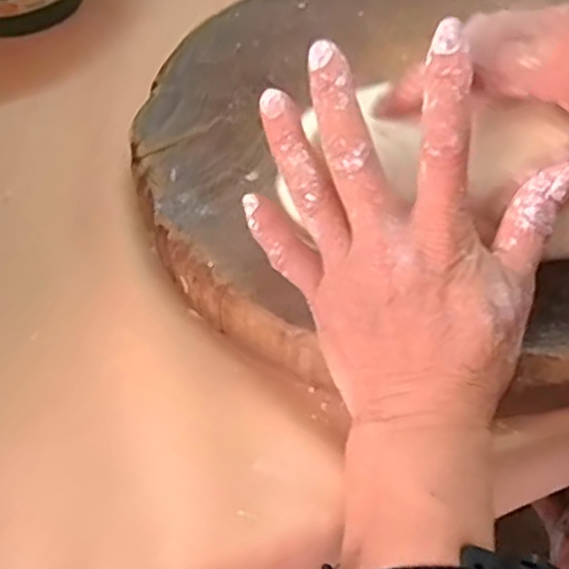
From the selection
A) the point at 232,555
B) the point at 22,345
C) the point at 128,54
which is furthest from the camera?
the point at 128,54

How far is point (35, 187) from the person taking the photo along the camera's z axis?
1.478 feet

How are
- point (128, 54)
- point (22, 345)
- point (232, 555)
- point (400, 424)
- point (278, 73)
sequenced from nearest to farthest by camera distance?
point (400, 424)
point (232, 555)
point (22, 345)
point (278, 73)
point (128, 54)

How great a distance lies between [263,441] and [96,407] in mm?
82

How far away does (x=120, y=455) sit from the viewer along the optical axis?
1.046 ft

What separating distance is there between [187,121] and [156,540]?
0.240 metres

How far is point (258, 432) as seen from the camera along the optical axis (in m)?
0.327

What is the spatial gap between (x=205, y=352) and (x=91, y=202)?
131 millimetres

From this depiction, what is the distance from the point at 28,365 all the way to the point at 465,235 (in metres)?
0.225

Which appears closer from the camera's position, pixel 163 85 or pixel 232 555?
pixel 232 555

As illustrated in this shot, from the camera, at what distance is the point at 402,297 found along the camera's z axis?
0.887 ft

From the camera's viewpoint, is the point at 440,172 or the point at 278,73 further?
the point at 278,73

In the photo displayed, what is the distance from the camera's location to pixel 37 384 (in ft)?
1.160

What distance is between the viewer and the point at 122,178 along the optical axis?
0.440 m

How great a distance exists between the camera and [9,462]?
321mm

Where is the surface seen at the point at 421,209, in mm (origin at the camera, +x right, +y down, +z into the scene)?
(52, -28, 272)

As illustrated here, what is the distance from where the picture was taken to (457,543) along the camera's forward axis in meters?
0.231

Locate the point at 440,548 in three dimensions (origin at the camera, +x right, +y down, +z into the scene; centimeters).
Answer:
(5.2, 8.7, 22.7)

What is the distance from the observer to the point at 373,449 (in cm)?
26.6

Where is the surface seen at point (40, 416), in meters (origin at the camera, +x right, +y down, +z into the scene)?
(-0.114, 0.063, 0.338)

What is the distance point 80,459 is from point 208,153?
0.588ft

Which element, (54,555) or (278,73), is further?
(278,73)

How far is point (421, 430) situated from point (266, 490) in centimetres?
8.5
